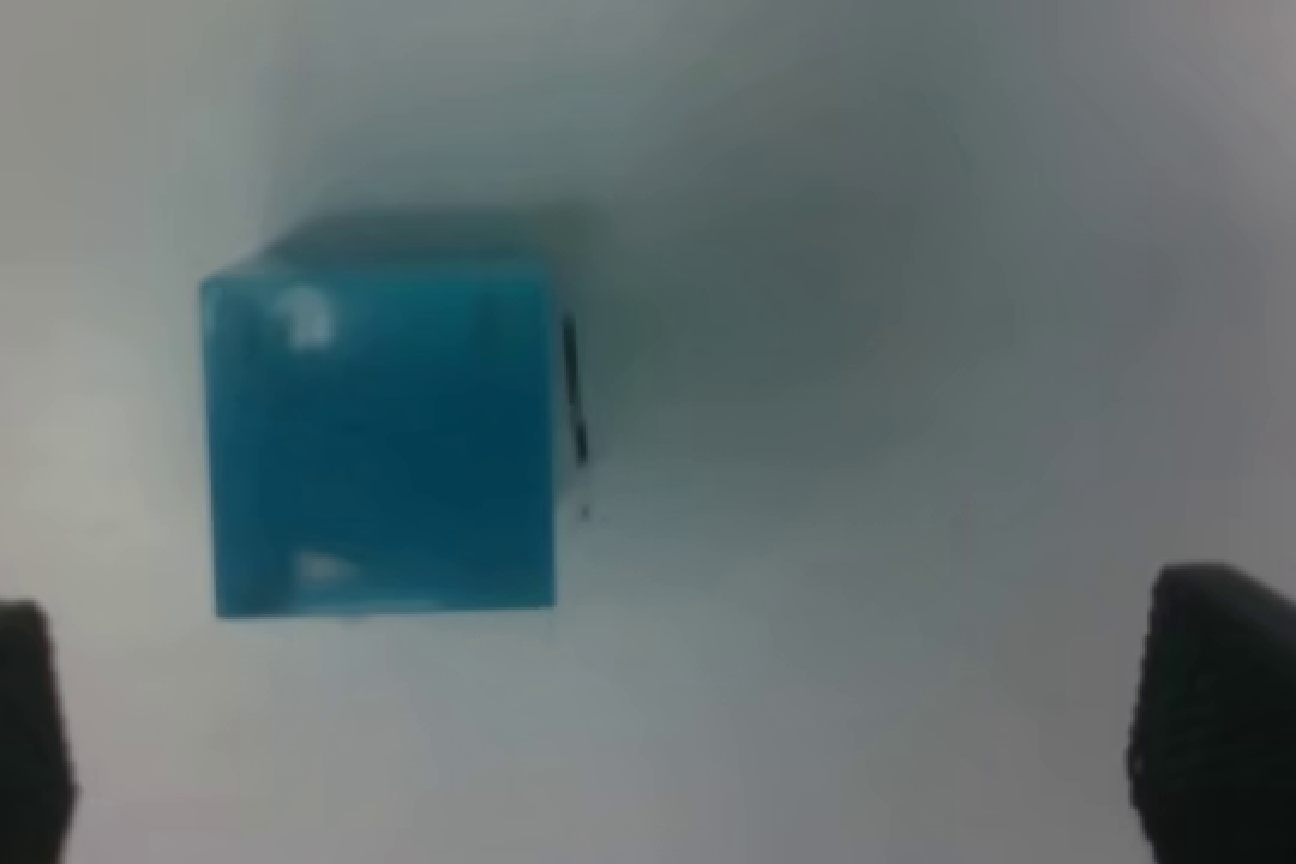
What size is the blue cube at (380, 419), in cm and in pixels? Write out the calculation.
True span ≈ 4.0 cm
Opposite edges: (380, 262), (380, 613)
Span in the image = 613 - 262 = 351 px
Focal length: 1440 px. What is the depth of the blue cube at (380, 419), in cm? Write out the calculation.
Distance from the camera = focal length · true span / span in the image = 1440 · 4.0 / 351 = 16.4 cm
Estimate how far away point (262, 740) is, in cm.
20.7
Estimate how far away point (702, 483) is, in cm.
20.4
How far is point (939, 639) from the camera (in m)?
0.206
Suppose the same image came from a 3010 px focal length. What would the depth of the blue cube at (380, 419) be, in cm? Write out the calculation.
Distance from the camera = focal length · true span / span in the image = 3010 · 4.0 / 351 = 34.3 cm
